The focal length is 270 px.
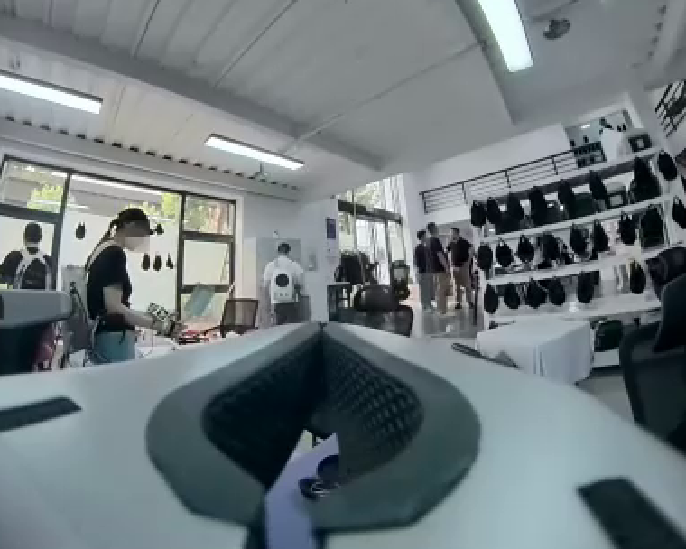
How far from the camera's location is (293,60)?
168.6cm

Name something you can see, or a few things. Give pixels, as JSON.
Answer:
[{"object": "case", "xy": [316, 479]}]

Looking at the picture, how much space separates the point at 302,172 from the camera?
4.17 meters

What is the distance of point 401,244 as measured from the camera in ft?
24.25

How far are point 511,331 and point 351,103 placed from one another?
2536 mm

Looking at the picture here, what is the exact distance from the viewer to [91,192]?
2.81 metres

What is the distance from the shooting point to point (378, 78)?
1991 mm

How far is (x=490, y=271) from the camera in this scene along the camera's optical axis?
8.638 feet

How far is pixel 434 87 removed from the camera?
2.15m

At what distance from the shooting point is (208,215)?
13.693ft

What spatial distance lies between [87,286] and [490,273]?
10.311 ft

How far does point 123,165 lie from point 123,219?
2.64 meters

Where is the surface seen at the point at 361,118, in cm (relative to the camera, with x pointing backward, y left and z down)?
(-265.4, -23.0, -169.5)

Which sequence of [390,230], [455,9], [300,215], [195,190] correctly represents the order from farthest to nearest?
1. [390,230]
2. [300,215]
3. [195,190]
4. [455,9]

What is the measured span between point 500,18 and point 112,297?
264.8 centimetres

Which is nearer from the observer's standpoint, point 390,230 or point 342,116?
point 342,116

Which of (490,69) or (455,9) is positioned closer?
(455,9)

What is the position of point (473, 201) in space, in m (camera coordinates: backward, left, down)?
(-2.619, -1.368, -0.698)
